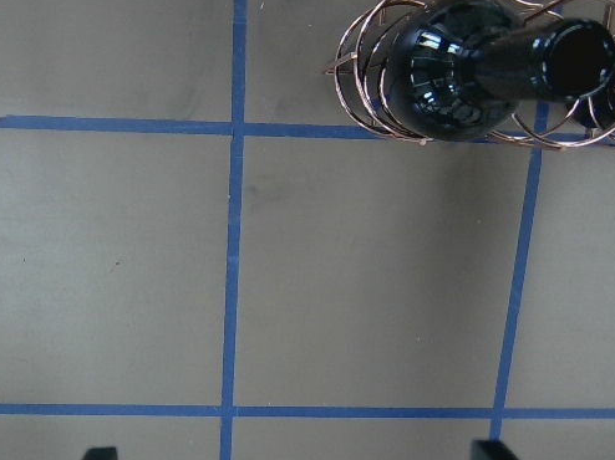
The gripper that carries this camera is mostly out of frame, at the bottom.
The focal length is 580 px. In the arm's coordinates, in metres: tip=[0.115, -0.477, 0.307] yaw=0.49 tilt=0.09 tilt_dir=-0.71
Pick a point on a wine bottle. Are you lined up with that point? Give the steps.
Wine bottle: pixel (460, 62)
Spot straight below the gripper: (251, 250)
Error right in the image ≈ 0.089 m
Error up in the image ≈ 0.120 m
Image right, in the arm's axes = (cos(yaw), sin(yaw)) = (cos(0.49), sin(0.49)) = (0.882, 0.471)
Image up, in the arm's axes = (-sin(yaw), cos(yaw)) = (-0.471, 0.882)
Move = error right * image right + error up * image up = 0.089 * (0.882, 0.471) + 0.120 * (-0.471, 0.882) = (0.022, 0.148) m
Target = tip + move = (0.115, -0.477) + (0.022, 0.148) = (0.137, -0.329) m
Length of the move = sqrt(0.022^2 + 0.148^2) = 0.150 m
Lined up (within 0.02 m)? 0.150 >= 0.02, so no
